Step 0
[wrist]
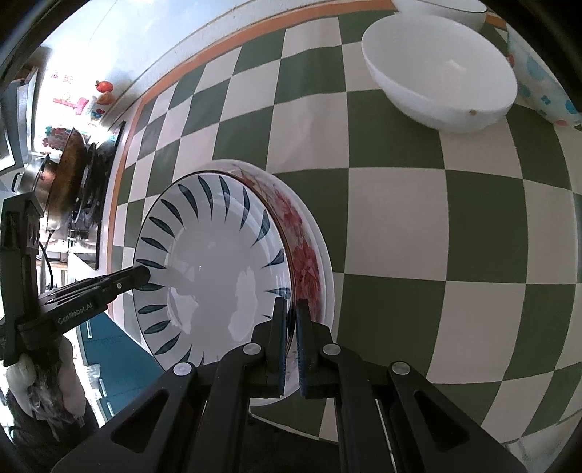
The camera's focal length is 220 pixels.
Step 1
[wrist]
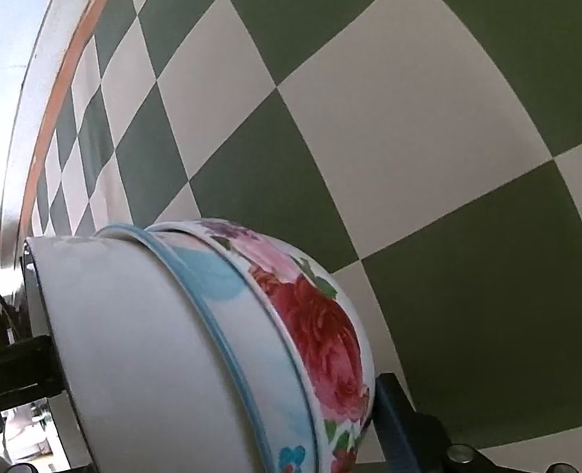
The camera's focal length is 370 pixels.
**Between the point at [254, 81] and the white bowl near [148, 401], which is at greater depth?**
the point at [254, 81]

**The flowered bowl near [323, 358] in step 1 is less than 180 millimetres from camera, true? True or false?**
true

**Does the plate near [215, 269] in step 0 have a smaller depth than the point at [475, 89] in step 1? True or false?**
false

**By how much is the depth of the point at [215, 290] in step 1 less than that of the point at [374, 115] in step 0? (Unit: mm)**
77 millimetres

